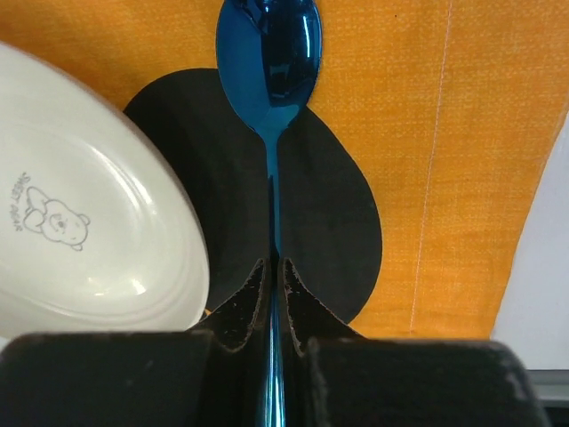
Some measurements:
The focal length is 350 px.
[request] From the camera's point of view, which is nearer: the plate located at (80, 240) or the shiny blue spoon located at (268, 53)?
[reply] the shiny blue spoon
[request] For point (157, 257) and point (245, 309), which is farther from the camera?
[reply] point (157, 257)
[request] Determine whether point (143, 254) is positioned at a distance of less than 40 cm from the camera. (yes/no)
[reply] yes
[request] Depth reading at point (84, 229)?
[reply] approx. 19.8 cm
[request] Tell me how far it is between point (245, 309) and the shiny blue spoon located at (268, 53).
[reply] approx. 9.1 cm
